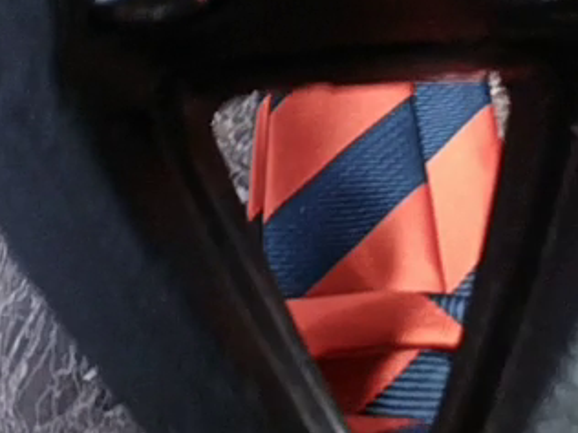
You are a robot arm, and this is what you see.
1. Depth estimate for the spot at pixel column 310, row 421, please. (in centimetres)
4.9 centimetres
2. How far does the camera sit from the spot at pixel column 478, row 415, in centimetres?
5.0 centimetres
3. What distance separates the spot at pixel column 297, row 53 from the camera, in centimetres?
4.3 centimetres
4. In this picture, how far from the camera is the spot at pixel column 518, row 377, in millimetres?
46 millimetres
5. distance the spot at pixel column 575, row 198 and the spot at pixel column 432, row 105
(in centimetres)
9.9 centimetres
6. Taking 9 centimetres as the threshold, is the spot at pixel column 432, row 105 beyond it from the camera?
yes
